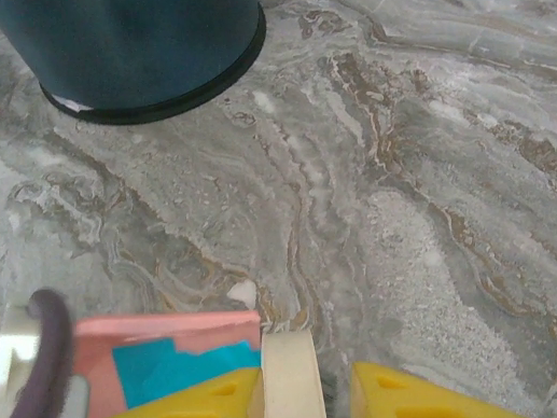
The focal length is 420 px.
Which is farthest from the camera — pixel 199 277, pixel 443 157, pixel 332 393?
pixel 443 157

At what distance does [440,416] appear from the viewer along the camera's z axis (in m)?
0.07

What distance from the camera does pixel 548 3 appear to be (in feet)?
1.30

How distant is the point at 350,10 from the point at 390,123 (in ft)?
0.53

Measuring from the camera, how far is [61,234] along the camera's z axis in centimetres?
32.8

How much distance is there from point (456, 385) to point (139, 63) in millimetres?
320

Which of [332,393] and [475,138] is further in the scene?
[475,138]

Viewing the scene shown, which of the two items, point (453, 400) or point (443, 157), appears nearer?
point (453, 400)

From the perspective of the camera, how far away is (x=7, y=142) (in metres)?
0.39

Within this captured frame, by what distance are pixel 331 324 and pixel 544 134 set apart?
224 mm

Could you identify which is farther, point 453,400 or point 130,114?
point 130,114

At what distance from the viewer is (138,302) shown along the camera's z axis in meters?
0.29

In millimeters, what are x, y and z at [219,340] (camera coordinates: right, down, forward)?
(-34, 77, 245)

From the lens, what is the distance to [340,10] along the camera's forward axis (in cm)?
43.5

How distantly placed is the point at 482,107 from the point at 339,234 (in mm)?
167

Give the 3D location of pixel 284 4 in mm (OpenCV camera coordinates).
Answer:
(7, -217, 453)

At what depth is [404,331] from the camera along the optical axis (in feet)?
0.82

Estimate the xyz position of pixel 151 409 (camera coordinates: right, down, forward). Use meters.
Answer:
(-0.022, 0.034, 0.071)

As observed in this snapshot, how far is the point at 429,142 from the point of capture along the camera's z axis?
32.6 centimetres

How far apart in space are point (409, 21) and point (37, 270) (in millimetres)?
394

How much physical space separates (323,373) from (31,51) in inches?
12.93

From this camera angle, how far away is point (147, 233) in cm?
31.8

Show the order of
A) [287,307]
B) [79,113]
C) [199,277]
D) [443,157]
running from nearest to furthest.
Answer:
[287,307] → [199,277] → [443,157] → [79,113]
